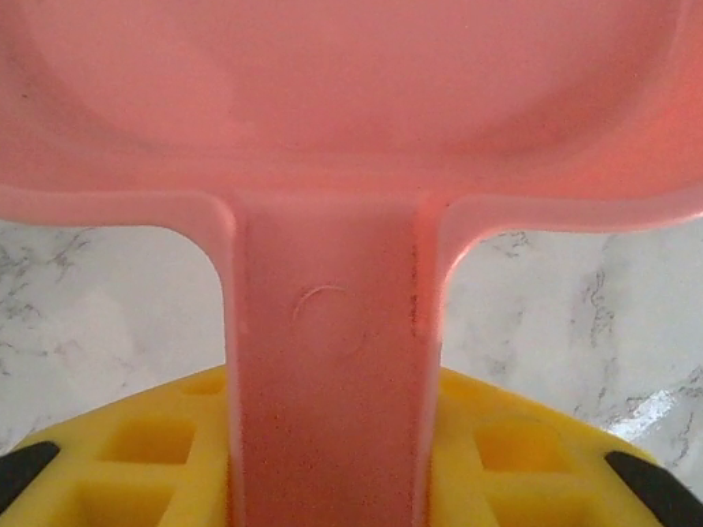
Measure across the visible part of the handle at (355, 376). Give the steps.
True size ≈ 2.6 cm
Opposite edges: (230, 376), (437, 376)
Size in pixels = 437 − 230 = 207 px
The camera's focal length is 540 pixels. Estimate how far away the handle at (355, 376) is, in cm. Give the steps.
Depth = focal length × true size / size in pixels = 540 × 2.6 / 207 = 6.8 cm
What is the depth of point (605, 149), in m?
0.086
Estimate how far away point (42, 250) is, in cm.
29.7
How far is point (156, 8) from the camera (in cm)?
8.6
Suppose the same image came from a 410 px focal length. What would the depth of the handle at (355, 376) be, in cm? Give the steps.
Depth = focal length × true size / size in pixels = 410 × 2.6 / 207 = 5.1 cm
